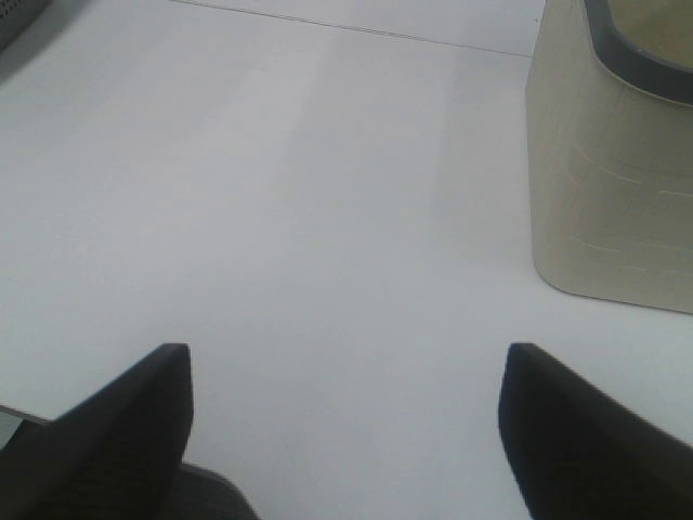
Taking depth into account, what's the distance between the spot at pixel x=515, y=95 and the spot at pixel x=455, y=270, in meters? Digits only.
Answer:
0.276
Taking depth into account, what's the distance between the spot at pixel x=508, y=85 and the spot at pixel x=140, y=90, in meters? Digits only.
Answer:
0.423
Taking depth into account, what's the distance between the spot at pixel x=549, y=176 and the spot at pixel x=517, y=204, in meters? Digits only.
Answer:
0.086
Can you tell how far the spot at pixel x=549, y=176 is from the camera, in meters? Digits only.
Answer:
0.421
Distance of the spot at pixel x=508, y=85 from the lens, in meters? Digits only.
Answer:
0.636
